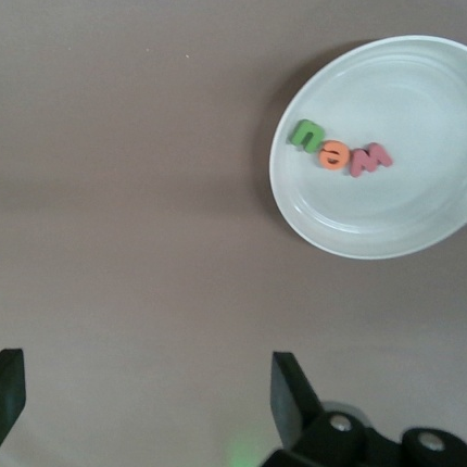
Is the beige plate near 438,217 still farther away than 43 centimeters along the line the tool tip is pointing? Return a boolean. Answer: False
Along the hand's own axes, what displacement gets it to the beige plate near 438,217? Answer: In the end effector's own frame, reaching the beige plate near 438,217 takes a move of 25.2 centimeters to the right, 2.5 centimeters up and 22.4 centimeters forward.
